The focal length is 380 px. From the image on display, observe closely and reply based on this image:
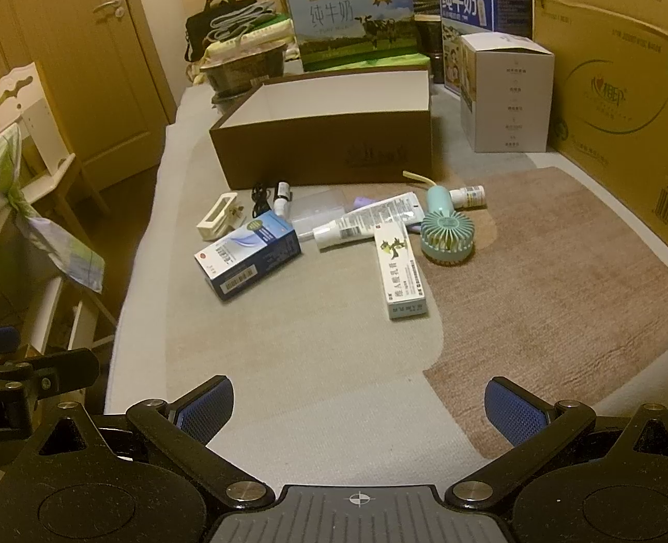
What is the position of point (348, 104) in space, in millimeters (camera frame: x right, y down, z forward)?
(26, -335, 727)

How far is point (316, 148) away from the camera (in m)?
0.554

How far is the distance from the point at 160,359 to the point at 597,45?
0.711 metres

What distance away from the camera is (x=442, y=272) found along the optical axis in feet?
1.408

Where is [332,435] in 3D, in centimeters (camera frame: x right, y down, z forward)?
(-0.2, 14.2, 31.5)

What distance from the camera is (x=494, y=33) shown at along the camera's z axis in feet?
1.790

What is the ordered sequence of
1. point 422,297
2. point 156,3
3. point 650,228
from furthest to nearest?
point 156,3
point 650,228
point 422,297

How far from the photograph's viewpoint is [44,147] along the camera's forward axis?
122.7 cm

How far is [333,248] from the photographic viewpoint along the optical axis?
48.9cm

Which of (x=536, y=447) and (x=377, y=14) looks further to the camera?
(x=377, y=14)

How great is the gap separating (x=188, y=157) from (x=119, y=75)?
4.592 feet

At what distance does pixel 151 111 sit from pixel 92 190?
0.557m

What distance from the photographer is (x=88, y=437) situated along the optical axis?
0.210ft

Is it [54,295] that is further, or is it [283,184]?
[54,295]

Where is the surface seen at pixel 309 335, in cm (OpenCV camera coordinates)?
(-2.5, 6.7, 39.9)

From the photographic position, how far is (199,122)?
0.958 metres

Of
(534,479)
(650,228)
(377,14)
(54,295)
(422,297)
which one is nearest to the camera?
(534,479)

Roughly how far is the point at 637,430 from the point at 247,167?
2.022 ft

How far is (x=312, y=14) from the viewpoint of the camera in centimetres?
70.3

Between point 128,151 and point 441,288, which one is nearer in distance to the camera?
point 441,288

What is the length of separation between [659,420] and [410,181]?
535mm

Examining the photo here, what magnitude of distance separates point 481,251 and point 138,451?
43.1cm

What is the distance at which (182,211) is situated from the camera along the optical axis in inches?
25.00
